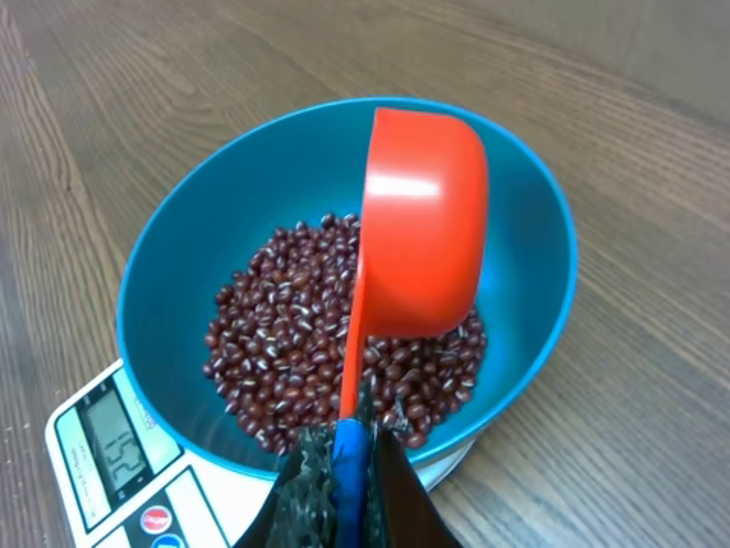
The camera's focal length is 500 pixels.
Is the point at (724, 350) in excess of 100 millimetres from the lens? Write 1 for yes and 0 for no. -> 1
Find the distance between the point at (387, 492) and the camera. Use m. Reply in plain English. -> From the lens, the point at (387, 492) is about 0.066 metres away.
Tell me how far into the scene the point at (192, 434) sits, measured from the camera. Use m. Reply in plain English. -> The depth of the point at (192, 434) is 0.154 metres.
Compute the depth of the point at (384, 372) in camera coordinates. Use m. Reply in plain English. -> The estimated depth of the point at (384, 372) from the camera is 0.203 metres.
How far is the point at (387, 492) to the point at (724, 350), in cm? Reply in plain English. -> As the crow flies, the point at (387, 492) to the point at (724, 350) is 24.3 centimetres.
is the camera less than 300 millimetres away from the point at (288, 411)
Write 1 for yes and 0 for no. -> 1
